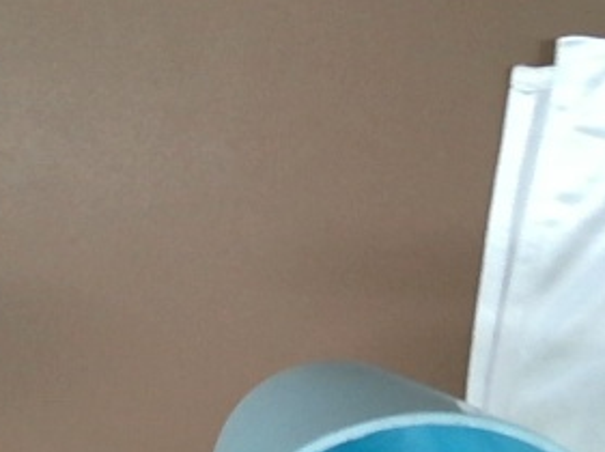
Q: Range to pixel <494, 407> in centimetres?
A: 40.4 cm
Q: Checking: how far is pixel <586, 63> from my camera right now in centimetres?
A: 39.8 cm
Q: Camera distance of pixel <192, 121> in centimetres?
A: 40.3 cm
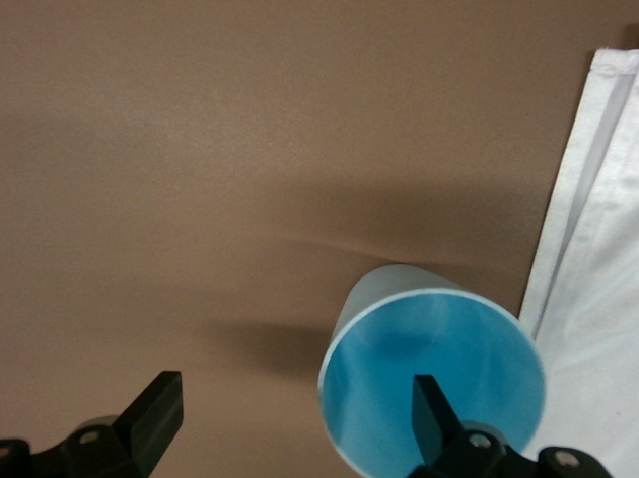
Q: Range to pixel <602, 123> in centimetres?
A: 19.2 cm
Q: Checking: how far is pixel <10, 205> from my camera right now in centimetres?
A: 21.5 cm
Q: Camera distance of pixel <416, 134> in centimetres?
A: 19.9 cm
